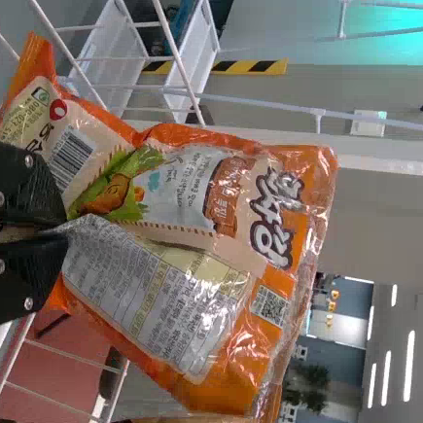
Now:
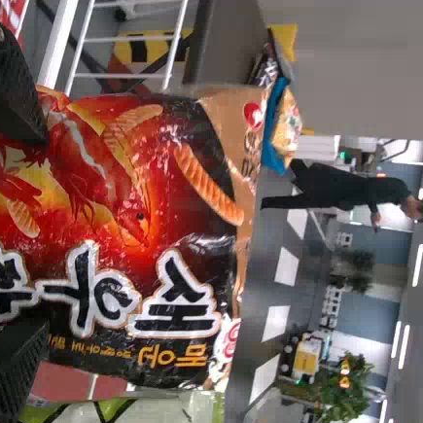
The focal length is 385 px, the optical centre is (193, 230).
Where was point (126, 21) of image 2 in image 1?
hidden
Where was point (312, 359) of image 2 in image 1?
out of view
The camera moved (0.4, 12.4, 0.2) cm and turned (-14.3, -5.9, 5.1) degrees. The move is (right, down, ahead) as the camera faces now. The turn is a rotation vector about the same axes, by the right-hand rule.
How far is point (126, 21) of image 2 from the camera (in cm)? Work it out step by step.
Same point in image 1: hidden, so can't triangulate
Depth ≈ 171.8 cm
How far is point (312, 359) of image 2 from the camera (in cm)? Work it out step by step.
Same point in image 1: out of view, so can't triangulate
Depth ≈ 718.2 cm
